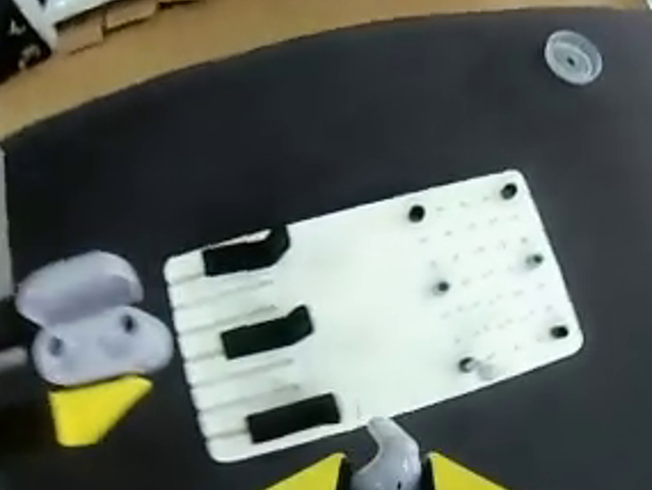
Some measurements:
**Question:** At what distance from the camera does the surface at <630, 83> appear? Reply in plain English.
**Answer:** 16.4 in.

**Question:** The surface at <10, 122> is how far from the camera? Reply in plain English.
**Answer:** Looks like 51.2 in.

**Question:** delta depth the surface at <312, 129> vs the surface at <525, 312>? Reply in plain English.
**Answer:** Something like 2.2 in.

**Question:** Depth to the surface at <618, 367>, please. Reply in plain English.
**Answer:** About 13.2 in.

**Question:** How much distance separates the camera from the surface at <202, 406>? Reply in plain English.
**Answer:** That's 13.2 in.

**Question:** What depth would a depth sensor at the camera report for the surface at <648, 456>? Reply in plain English.
**Answer:** Looks like 12.3 in.

**Question:** How far off is the surface at <202, 406> from the surface at <10, 122>? Reply in plain English.
**Answer:** Around 57.2 in, point to point.

**Question:** Estimate the real-world distance between the surface at <525, 312> and the surface at <312, 129>. Reply in plain English.
**Answer:** About 9.0 in.

